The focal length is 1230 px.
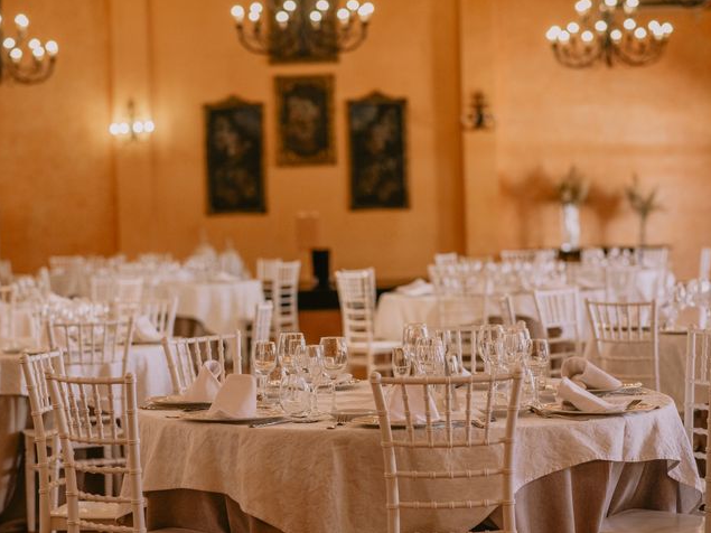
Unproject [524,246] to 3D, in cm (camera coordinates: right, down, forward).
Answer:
(214, -25, 1551)

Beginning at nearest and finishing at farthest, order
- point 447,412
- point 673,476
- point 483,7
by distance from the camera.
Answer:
point 447,412
point 673,476
point 483,7

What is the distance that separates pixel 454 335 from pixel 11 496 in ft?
9.42

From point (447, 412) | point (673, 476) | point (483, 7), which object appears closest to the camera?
point (447, 412)

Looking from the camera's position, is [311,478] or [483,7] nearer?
[311,478]

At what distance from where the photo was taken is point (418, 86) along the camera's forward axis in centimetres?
1567

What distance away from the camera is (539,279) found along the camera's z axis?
413 inches

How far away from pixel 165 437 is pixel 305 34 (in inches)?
278

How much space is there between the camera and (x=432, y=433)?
3.49 metres

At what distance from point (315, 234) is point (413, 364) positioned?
10.6 m

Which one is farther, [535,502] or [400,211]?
[400,211]

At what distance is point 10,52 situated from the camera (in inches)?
463

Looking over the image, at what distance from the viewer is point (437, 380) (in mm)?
3264

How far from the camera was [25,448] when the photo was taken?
605cm

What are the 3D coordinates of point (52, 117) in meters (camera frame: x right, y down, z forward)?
(-3.89, -1.92, 15.72)

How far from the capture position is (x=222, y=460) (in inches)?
151

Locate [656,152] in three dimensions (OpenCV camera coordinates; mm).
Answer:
(3847, -1452, 15666)

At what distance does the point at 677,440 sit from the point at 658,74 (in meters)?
12.4

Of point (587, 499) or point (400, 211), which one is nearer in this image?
point (587, 499)

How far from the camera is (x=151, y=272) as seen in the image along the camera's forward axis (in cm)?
1221

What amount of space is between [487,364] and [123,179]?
1205 centimetres

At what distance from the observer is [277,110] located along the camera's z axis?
15.7 metres

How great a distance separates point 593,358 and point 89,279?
7270 millimetres
